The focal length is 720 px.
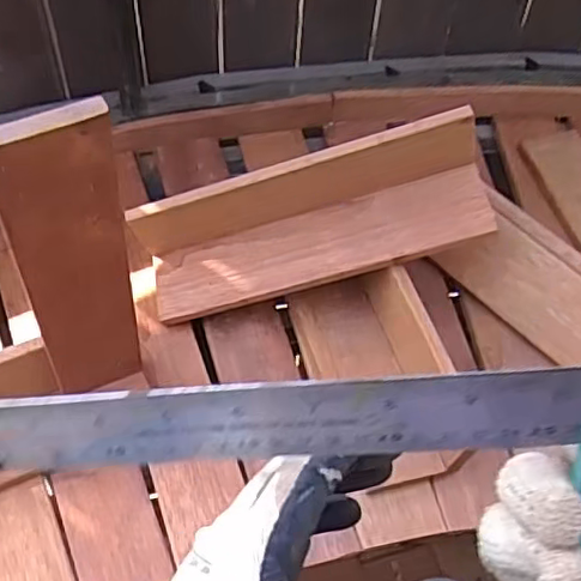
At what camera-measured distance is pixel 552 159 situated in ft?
2.438

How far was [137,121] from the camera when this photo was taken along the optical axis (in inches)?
27.65

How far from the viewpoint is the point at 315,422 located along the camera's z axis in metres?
0.248

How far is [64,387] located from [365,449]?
0.320m

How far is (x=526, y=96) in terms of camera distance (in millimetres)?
787

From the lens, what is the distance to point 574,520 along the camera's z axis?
0.249 metres

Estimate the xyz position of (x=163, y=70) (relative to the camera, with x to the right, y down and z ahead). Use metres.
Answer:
(-0.125, -0.216, 0.721)

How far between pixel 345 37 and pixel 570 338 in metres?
0.375

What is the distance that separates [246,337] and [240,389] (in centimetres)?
36.2

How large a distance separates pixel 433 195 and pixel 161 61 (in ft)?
1.013

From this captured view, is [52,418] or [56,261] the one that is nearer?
[52,418]

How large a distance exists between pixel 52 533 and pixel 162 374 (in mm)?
150

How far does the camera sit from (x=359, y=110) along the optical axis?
29.94 inches

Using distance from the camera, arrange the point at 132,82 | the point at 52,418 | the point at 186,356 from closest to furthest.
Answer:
the point at 52,418
the point at 186,356
the point at 132,82

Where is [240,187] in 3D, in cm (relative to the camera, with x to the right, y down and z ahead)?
(-4.0, -8.0, 57.4)

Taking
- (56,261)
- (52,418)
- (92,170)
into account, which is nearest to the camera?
(52,418)

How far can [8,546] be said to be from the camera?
0.480m

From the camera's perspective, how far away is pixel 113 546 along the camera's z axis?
0.491 m

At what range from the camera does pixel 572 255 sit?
2.016ft

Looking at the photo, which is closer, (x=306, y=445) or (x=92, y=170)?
(x=306, y=445)

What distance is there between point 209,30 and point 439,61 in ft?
0.810

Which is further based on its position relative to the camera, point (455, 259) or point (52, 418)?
point (455, 259)

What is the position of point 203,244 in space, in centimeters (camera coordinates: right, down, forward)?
(-7.5, -3.9, 62.1)
